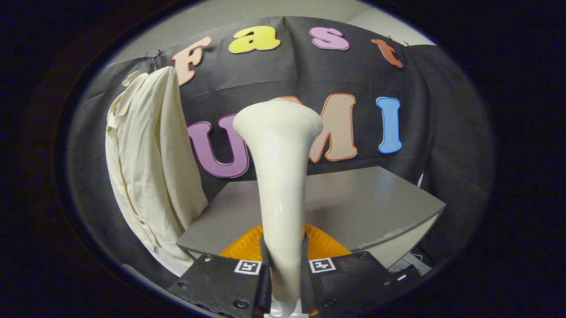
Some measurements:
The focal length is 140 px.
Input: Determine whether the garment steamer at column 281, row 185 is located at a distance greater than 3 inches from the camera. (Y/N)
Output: Y.
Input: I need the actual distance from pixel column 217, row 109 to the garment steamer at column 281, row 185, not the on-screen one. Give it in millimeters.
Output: They're about 509 millimeters apart.
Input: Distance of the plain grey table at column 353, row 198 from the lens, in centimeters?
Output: It's 27.8 centimeters away.
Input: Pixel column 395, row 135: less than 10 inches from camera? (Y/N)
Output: N.
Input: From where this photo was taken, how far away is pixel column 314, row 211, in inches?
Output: It's 10.2 inches away.
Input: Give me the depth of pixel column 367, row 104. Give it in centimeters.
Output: Its depth is about 47.2 centimeters.
